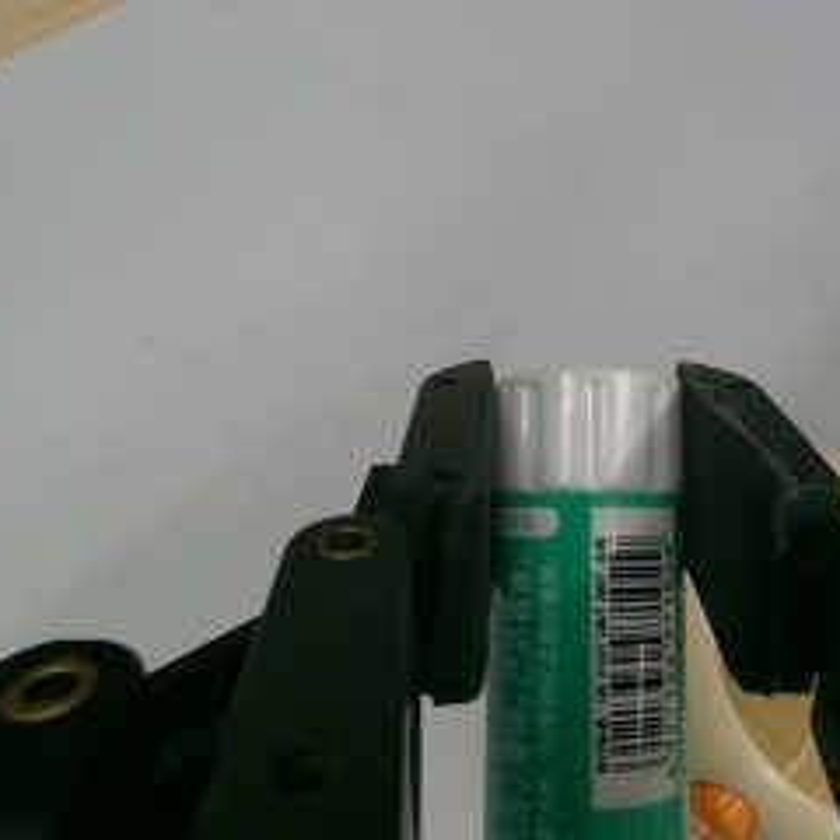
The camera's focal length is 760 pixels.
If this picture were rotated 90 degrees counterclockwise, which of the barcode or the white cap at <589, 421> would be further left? The white cap
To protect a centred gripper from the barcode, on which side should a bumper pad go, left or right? Right
